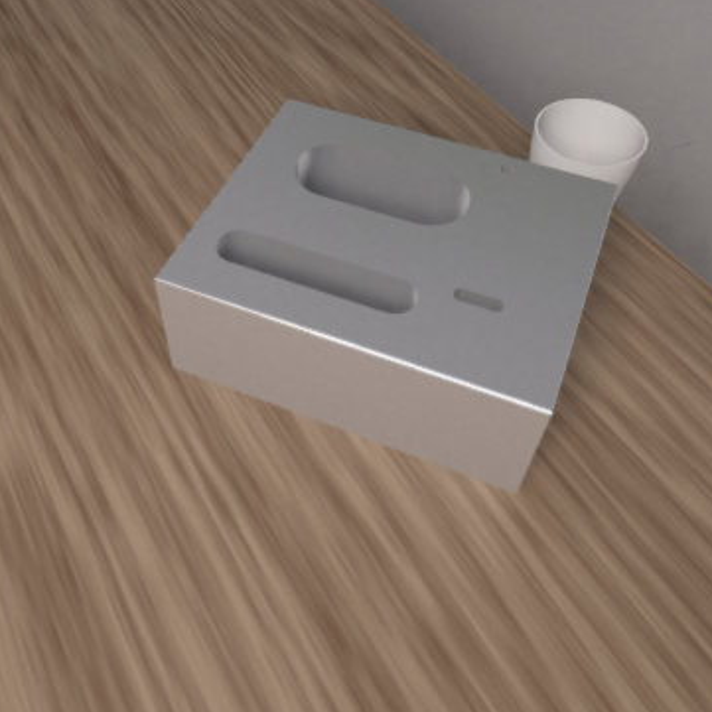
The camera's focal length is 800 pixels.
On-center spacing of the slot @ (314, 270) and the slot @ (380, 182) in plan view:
6.2 cm
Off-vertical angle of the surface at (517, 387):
90°
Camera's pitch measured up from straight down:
37°
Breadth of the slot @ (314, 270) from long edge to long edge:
2.0 cm
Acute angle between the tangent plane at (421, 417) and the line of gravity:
0°
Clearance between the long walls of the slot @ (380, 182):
3.8 cm
